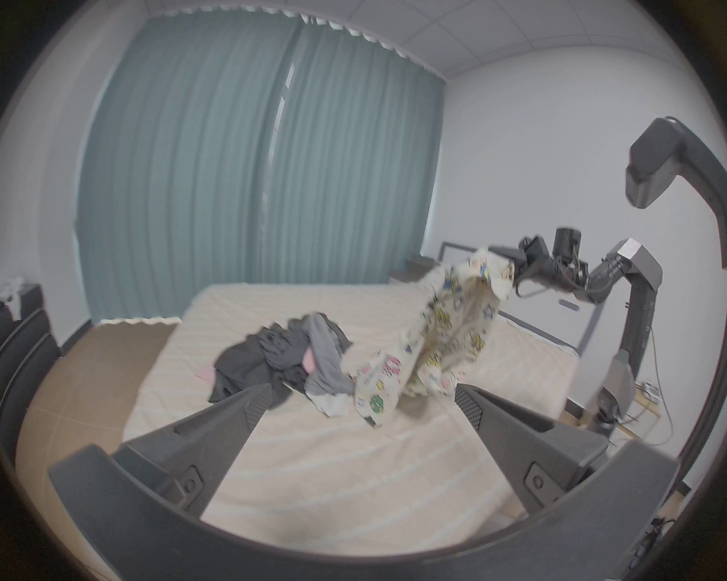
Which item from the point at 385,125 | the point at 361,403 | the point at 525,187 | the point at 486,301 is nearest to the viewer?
the point at 486,301

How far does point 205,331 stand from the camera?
0.644 m

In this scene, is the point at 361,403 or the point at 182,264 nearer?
the point at 361,403

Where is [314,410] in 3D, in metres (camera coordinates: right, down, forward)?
(-0.119, 0.301, 0.437)

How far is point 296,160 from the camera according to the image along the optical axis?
1.274 metres

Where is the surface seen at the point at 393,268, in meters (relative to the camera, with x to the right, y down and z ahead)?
(0.338, -0.232, 2.089)

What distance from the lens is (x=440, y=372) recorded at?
376 mm

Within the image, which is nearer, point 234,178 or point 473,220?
point 234,178

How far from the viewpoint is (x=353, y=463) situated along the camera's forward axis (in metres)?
0.318

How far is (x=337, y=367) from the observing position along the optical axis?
486 mm

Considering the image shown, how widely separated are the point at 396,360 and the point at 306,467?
290mm

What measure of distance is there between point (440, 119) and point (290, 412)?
9.144ft

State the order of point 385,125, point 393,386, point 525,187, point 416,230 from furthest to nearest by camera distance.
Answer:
point 416,230 → point 385,125 → point 525,187 → point 393,386

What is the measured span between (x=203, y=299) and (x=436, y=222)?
83.72 inches

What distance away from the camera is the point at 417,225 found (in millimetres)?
2040

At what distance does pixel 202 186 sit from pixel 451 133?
2.367 m

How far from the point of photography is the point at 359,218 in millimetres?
1690

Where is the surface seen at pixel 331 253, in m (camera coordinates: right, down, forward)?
(-0.268, -0.321, 1.674)

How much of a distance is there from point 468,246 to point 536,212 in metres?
0.663

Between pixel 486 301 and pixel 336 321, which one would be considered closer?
pixel 486 301

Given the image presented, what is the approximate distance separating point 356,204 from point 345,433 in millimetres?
1643

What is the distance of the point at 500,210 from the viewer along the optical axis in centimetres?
132.0

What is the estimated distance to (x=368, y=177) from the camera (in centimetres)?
159.2
